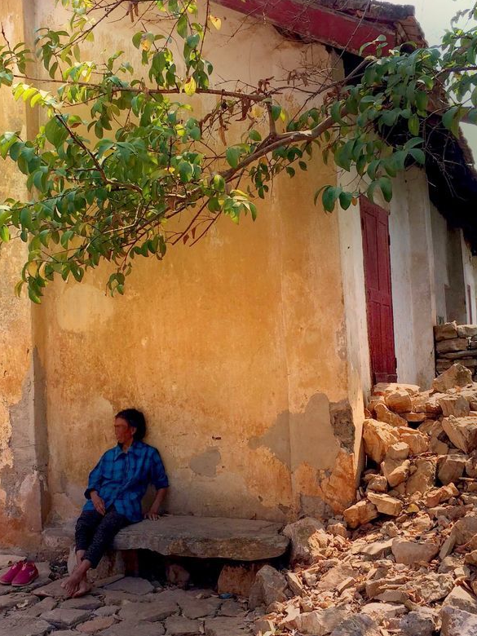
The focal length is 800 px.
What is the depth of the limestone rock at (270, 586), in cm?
476.2
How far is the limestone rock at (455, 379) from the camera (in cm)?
622.3
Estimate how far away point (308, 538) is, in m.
4.977
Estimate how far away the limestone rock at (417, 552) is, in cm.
444.1
